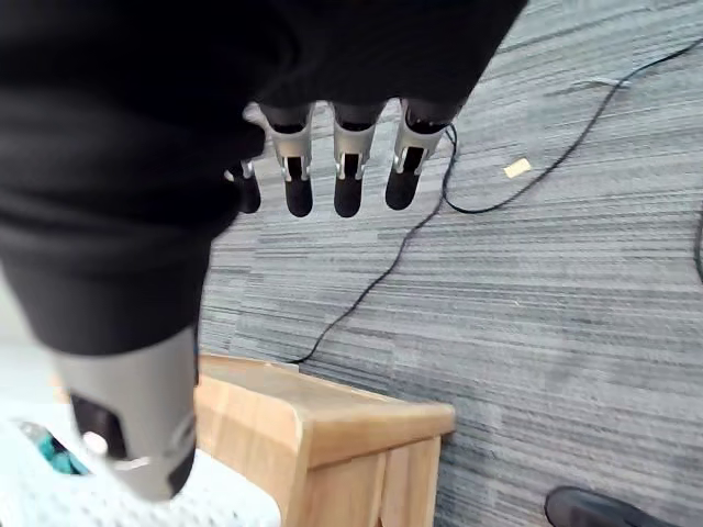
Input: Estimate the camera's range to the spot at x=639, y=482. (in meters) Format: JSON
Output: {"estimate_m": 0.504}
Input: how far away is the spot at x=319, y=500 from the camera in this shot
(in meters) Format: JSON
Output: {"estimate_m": 0.307}
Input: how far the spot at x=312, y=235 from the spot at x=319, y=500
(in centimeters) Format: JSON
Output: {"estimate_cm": 77.7}
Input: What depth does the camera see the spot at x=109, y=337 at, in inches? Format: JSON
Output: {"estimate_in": 2.4}
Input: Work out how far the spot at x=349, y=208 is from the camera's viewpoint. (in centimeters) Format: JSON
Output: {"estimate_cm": 20.0}
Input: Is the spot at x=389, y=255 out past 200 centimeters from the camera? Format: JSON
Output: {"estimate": false}
